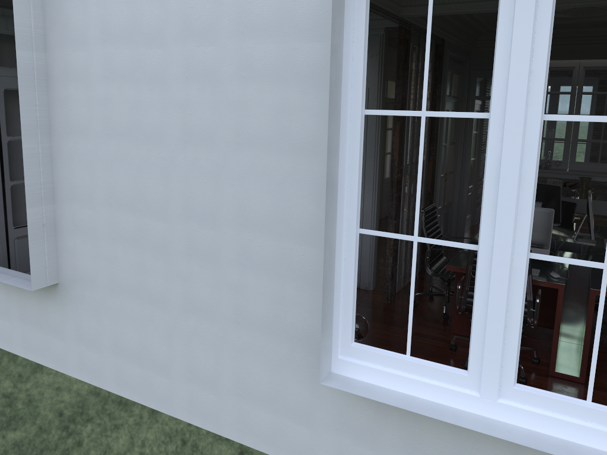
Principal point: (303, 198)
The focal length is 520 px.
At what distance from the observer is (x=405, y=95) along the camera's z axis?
5.12 m

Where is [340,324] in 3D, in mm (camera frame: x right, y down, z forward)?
(178, 611, 2528)

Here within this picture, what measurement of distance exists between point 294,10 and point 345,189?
919mm

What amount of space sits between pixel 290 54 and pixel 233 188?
0.79 m

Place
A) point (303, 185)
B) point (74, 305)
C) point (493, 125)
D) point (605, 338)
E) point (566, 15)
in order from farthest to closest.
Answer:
point (566, 15), point (605, 338), point (74, 305), point (303, 185), point (493, 125)

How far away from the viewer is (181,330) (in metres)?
3.23

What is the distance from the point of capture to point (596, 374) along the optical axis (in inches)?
159

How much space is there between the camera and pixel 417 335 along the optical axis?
15.2 ft

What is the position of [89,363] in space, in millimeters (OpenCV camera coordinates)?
(-1510, 1169, 3709)

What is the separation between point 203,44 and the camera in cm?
285

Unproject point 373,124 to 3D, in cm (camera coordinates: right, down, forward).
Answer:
(73, -77, 546)

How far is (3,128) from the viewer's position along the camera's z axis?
194 inches

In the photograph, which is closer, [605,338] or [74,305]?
[74,305]

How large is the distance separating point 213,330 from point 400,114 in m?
1.70

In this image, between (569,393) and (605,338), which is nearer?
(569,393)

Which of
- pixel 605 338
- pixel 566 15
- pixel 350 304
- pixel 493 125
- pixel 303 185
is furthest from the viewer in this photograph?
pixel 566 15

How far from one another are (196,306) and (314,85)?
1504 mm

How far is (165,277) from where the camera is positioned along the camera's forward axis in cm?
323

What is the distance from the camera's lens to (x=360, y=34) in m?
2.29

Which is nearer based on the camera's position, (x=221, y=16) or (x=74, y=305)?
(x=221, y=16)

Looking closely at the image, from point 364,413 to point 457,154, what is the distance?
5.47 m

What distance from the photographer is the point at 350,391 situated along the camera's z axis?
2.41 m

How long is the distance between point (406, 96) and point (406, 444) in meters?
3.42
